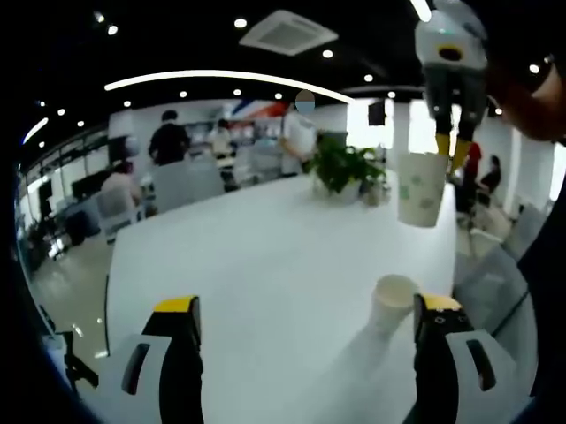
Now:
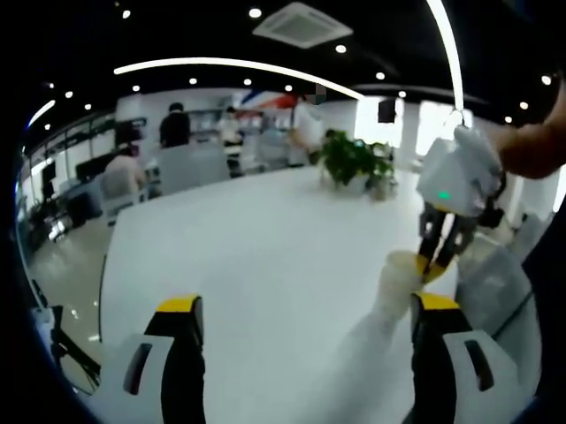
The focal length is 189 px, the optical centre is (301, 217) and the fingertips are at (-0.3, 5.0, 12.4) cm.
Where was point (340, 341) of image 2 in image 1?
[339, 347]
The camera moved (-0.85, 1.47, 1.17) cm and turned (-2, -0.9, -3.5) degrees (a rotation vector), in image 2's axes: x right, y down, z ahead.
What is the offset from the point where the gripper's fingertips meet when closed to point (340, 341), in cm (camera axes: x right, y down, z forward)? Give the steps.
Same point in image 1: (339, 347)
Lens distortion: too large to triangulate
Depth ≈ 24.6 cm
Right of the camera ≈ 6.0 cm
Down from the camera ≈ 19.5 cm
From the fingertips = (right, down, depth) - fingertips = (6.0, 19.5, 24.6) - (-0.3, 5.0, 12.4) = (6.3, 14.5, 12.2) cm
Between the fingers? no
